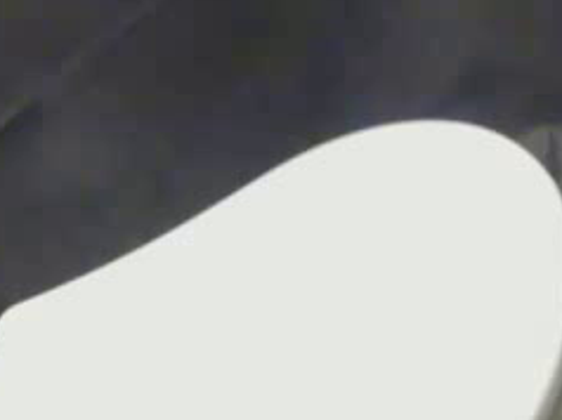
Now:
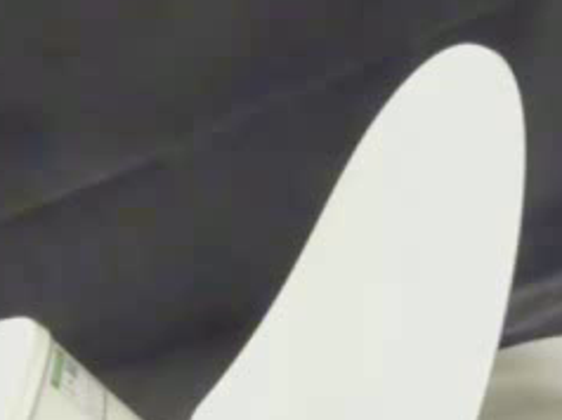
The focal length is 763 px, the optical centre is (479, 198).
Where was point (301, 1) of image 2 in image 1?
out of view
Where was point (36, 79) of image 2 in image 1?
out of view
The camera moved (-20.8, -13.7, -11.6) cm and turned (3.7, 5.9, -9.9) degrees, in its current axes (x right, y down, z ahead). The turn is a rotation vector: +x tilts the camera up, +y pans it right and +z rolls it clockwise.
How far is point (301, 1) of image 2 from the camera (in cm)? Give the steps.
Match in image 1: out of view, so can't triangulate
Depth by eye: about 83.8 cm
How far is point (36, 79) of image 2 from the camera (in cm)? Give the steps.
Match in image 1: out of view, so can't triangulate
Depth by eye: about 82.0 cm
